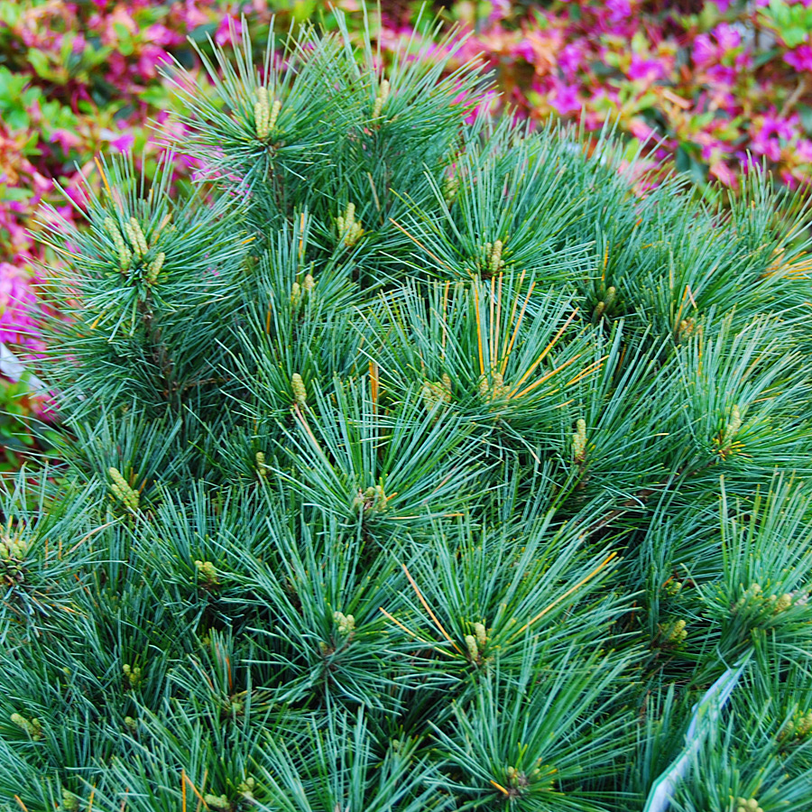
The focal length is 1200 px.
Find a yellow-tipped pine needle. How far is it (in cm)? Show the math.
Location: (566, 595)
Endpoints: (511, 639), (616, 553)
Size in the image = sqrt((616 - 511)**2 + (639 - 553)**2) = 136 px
Physical size ~ 7.5 cm
Distance from the camera = focal length * physical size / size in the image = 1200 * 7.5 / 136 = 66.2 cm
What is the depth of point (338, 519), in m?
0.679
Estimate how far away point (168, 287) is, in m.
0.761
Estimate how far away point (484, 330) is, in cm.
71.3
